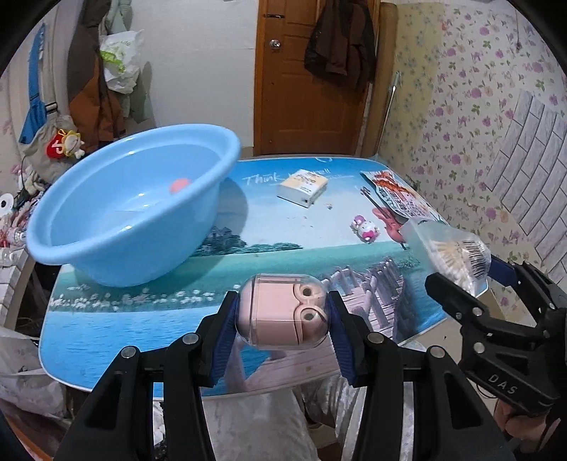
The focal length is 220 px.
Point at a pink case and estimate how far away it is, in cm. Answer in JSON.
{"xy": [282, 311], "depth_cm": 9.7}
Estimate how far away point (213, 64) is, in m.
1.028
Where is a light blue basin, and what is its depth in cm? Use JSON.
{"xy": [113, 218], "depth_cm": 23.6}
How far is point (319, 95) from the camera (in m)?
1.345
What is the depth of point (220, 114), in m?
1.317
